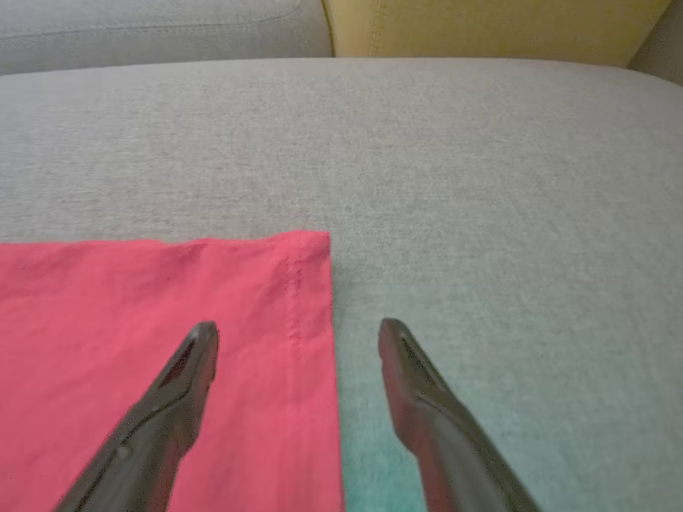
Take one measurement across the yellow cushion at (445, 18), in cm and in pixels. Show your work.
True span ≈ 31.8 cm
Edge pixels: (329, 18), (657, 18)
Span in pixels = 657 - 329 = 328 px
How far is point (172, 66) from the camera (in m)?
0.290
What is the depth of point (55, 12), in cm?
38.1
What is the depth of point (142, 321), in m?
0.150
